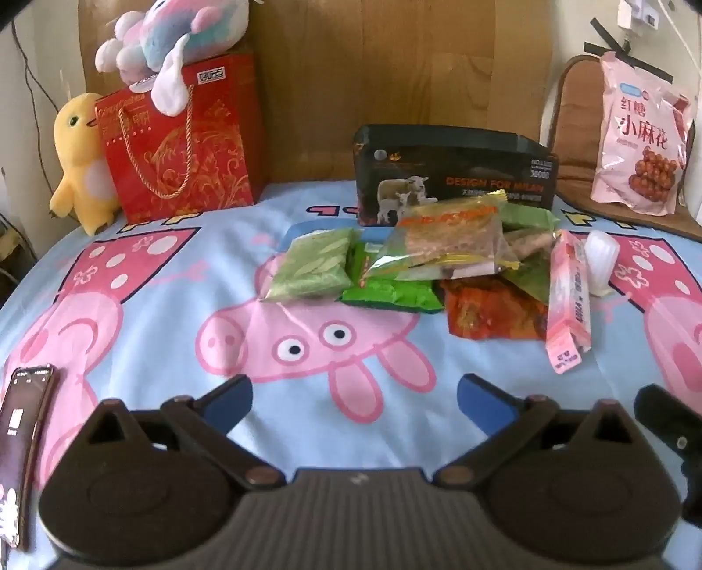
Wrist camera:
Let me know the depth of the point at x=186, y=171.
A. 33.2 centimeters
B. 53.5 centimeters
A.
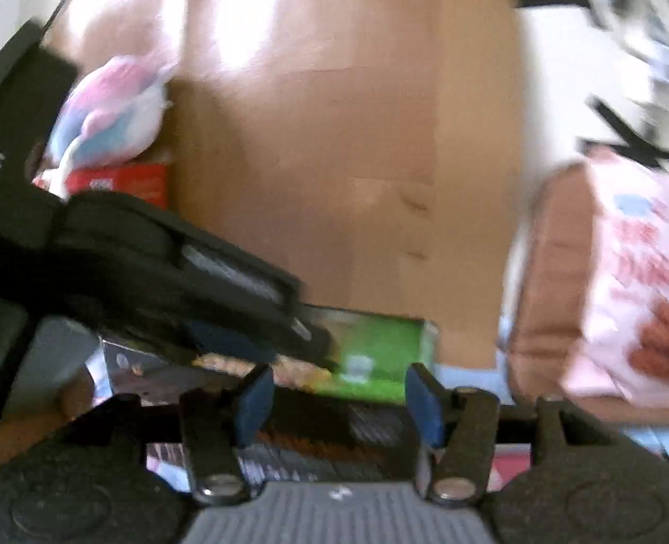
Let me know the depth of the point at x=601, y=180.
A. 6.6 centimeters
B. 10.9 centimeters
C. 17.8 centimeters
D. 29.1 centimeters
D.
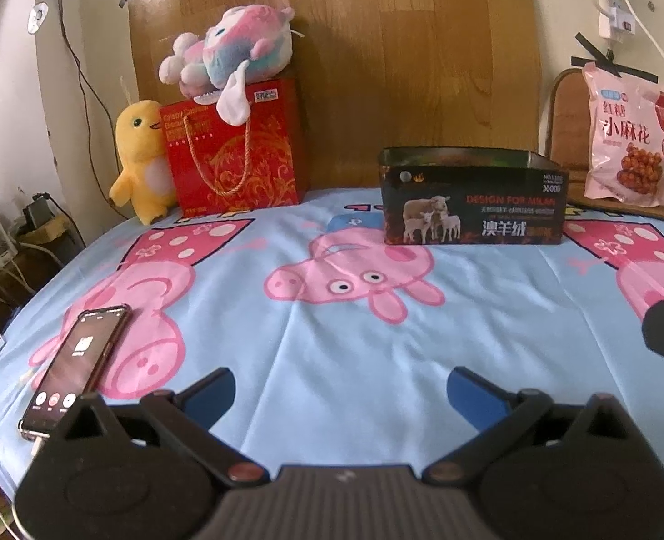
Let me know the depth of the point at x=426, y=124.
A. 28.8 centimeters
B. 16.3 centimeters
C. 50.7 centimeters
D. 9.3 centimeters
C.
